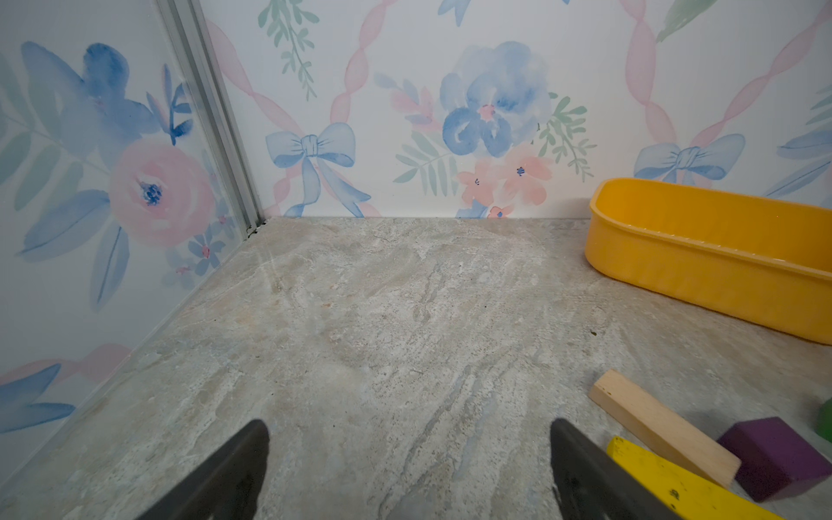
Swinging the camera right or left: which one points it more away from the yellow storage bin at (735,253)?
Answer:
left
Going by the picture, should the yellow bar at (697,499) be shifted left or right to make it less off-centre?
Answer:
left
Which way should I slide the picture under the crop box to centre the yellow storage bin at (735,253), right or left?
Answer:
left
